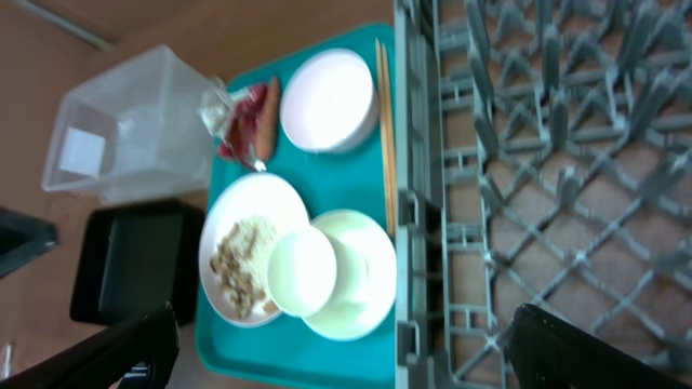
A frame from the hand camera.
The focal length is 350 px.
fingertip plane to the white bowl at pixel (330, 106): 0.363 m
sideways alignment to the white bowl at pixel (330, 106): left: 0.018 m
